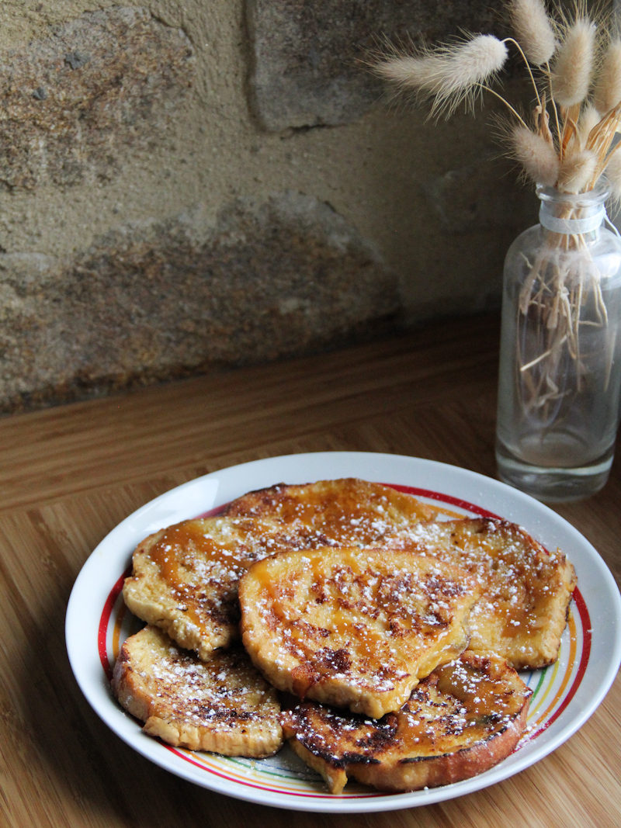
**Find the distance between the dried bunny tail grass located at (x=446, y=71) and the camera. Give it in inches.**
26.2 inches.

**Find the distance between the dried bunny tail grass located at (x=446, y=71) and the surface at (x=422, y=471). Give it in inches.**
8.4 inches.

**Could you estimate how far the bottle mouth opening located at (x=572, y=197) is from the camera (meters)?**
0.681 meters.

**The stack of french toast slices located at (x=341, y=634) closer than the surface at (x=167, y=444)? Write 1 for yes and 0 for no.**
1

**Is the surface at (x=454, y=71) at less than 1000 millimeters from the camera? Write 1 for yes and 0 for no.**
1

